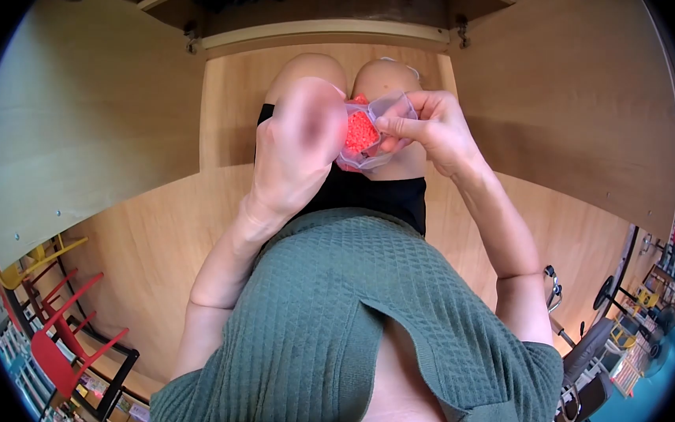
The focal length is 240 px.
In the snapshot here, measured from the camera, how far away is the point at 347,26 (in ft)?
1.757

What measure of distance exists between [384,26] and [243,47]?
0.415 metres

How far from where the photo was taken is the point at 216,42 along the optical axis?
53.1 centimetres

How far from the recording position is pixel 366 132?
0.877 ft

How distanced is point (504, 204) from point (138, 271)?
1.281 meters

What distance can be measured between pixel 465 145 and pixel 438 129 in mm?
33

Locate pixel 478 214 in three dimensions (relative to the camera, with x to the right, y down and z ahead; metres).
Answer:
(0.174, 0.005, 0.265)

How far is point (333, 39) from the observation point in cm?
57.3

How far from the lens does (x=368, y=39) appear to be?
57.6 centimetres

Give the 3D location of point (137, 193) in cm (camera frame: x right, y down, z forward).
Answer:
(-45.9, -3.9, 41.6)

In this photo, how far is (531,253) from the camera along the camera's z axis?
24.8 centimetres

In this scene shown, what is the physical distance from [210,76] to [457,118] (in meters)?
0.769

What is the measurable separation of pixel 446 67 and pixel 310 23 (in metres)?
0.457

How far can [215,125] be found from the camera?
67.9 centimetres

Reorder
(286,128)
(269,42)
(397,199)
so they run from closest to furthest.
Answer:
(286,128) → (397,199) → (269,42)

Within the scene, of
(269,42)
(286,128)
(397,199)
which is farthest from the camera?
(269,42)

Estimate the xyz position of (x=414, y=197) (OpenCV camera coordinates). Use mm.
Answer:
(143, -25, 434)

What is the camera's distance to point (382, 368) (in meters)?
0.148

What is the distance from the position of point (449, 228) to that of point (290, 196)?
803 mm

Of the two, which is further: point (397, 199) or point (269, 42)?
point (269, 42)

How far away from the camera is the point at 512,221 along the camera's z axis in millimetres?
242
